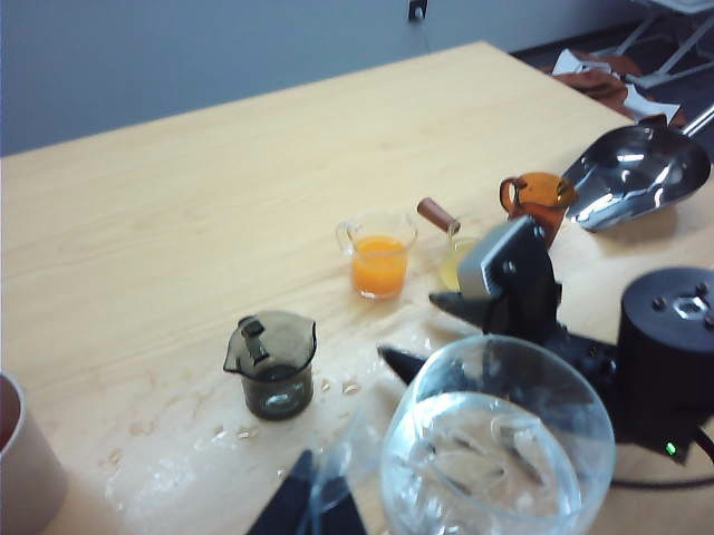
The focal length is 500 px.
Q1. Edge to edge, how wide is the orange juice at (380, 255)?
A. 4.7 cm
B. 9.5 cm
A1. A. 4.7 cm

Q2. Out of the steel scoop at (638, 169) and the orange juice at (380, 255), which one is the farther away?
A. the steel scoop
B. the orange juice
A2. A. the steel scoop

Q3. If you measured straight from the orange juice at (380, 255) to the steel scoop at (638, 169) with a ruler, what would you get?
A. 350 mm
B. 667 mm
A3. A. 350 mm

